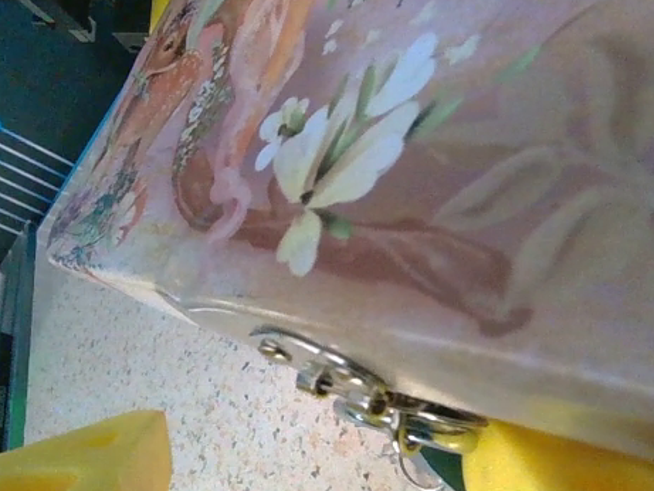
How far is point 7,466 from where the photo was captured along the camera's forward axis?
72 millimetres

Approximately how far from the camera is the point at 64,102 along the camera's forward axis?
62.6cm

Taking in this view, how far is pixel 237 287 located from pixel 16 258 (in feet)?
2.100

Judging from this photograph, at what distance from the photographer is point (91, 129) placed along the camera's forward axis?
652mm

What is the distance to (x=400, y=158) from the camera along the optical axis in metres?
0.064

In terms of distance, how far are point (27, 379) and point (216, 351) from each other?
0.862 feet

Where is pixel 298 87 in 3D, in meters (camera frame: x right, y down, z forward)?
(-0.005, -0.026, 0.090)

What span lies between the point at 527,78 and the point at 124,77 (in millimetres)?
667

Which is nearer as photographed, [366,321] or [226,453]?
[366,321]

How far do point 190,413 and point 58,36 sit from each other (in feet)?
1.740

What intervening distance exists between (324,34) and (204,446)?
171 mm

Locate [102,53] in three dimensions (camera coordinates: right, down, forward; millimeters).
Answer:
(-257, -221, 620)

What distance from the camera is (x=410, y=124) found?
6.6 centimetres

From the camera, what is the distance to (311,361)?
0.075m

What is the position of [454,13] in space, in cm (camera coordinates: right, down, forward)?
(1.6, -2.9, 6.8)

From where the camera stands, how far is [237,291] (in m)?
0.078

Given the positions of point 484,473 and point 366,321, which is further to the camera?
point 484,473

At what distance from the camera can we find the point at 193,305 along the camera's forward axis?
0.280 ft

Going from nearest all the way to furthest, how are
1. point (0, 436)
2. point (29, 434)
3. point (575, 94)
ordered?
point (575, 94) → point (29, 434) → point (0, 436)

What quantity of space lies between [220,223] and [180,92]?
5.4 cm

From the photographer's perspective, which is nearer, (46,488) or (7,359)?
(46,488)

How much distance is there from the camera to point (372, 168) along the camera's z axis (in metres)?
0.067

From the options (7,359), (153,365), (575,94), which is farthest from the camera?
(7,359)
